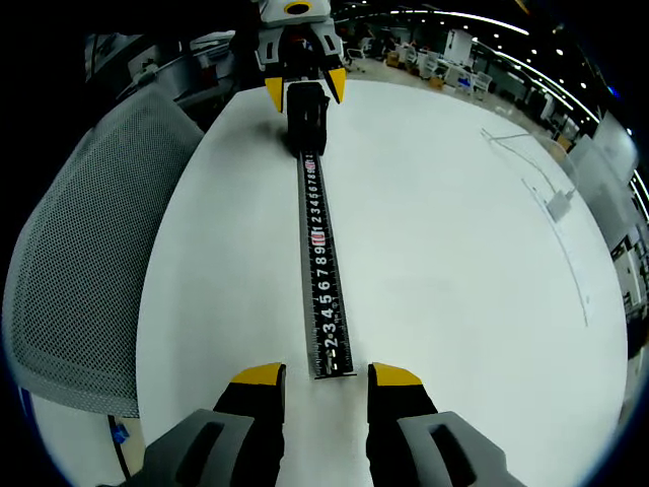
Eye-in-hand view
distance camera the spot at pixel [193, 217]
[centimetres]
~19.3 cm
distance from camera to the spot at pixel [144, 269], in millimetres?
~187 mm
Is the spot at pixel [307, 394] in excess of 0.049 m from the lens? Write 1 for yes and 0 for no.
1
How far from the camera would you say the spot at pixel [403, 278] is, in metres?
~0.161 m
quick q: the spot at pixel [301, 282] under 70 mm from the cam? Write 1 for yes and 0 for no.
0
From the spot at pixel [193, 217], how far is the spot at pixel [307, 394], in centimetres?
~19.8 cm
